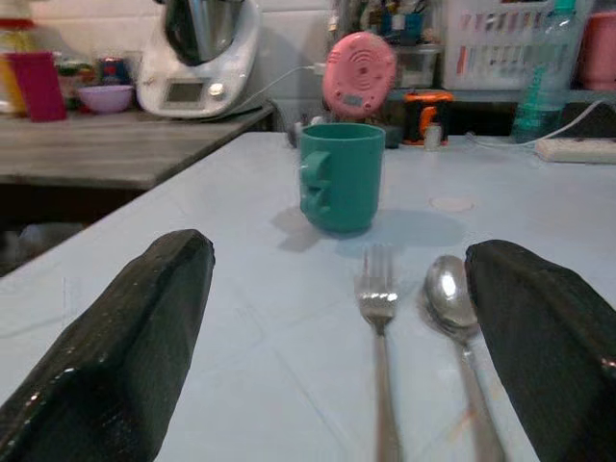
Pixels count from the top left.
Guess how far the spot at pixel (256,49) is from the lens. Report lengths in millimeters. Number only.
860
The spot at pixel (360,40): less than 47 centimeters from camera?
No
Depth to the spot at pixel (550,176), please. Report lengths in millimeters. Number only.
503
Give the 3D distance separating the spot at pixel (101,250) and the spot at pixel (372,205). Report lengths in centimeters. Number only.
23.9
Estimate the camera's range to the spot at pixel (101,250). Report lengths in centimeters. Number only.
33.8
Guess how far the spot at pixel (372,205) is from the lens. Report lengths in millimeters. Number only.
345
